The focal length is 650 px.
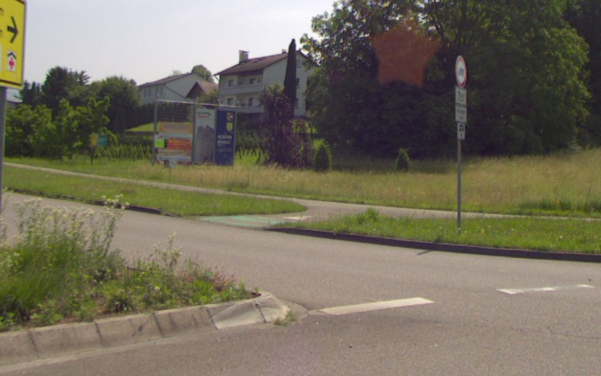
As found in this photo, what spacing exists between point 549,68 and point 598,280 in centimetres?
5380

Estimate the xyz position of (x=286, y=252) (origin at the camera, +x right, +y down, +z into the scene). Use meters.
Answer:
(-0.21, 0.94, 10.02)

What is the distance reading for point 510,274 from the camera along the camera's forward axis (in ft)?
28.8

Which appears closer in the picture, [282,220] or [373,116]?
[282,220]

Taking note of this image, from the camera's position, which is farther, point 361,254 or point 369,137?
point 369,137

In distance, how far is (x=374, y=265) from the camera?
906cm

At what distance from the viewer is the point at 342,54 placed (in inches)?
2232

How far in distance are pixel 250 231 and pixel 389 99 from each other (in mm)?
42391

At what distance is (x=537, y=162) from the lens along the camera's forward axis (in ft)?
139

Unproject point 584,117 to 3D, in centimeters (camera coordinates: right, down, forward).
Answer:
(2915, -687, 6665)

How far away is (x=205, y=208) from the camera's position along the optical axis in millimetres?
16059

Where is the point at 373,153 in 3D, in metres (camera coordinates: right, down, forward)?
(6.30, -2.86, 56.18)

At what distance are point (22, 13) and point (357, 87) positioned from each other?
168ft

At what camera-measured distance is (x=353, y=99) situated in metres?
55.5

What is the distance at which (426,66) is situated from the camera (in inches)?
2193

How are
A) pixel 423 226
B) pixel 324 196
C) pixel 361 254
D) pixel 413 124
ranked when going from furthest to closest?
pixel 413 124
pixel 324 196
pixel 423 226
pixel 361 254

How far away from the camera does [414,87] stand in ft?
184

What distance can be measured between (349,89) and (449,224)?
4231 centimetres

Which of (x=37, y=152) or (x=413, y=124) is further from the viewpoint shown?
(x=413, y=124)

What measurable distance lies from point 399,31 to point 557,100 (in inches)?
575

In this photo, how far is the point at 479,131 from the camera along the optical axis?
5635 cm

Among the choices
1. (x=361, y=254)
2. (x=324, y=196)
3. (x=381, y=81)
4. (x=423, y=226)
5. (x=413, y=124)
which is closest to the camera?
(x=361, y=254)

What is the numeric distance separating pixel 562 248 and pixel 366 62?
50.6 metres
